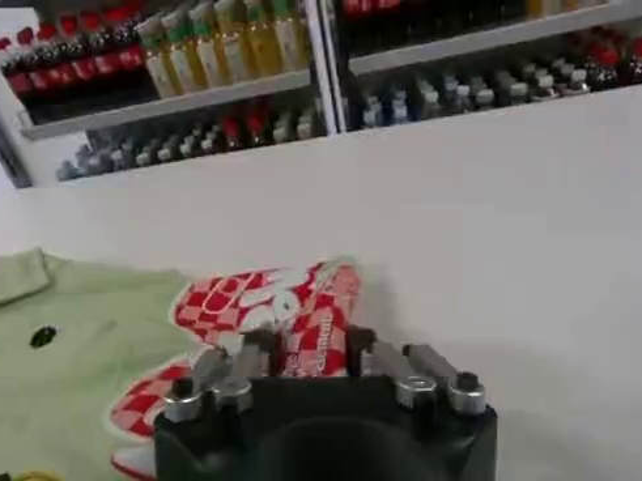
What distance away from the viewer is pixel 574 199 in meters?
0.30

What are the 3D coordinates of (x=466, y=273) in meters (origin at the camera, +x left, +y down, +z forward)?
(-0.084, 0.019, 0.256)

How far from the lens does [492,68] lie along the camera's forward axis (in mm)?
1294

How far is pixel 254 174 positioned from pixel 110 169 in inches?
41.54

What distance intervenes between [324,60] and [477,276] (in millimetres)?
888

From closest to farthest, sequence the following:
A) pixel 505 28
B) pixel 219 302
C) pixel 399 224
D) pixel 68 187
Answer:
pixel 219 302, pixel 399 224, pixel 68 187, pixel 505 28

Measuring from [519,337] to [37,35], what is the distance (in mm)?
1485

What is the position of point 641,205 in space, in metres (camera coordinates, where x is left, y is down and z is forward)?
(-0.201, -0.022, 0.280)

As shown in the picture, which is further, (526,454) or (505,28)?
(505,28)

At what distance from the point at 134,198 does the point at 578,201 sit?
15.81 inches

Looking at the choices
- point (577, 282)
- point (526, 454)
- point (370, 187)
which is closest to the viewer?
point (526, 454)

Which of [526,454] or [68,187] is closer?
[526,454]

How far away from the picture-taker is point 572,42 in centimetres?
124.4

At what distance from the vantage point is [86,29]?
3.745 feet

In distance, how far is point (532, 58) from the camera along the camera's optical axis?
128.1cm

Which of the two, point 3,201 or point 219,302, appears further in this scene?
point 3,201

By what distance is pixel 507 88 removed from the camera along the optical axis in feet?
3.82

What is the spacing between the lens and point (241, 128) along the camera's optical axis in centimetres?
126.2

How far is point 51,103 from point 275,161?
113.3 cm

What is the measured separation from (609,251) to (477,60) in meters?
1.22

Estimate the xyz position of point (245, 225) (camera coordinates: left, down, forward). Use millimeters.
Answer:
(63, -12, 354)

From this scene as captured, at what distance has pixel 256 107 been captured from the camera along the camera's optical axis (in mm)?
1336

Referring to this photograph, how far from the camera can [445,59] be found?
1.31 metres
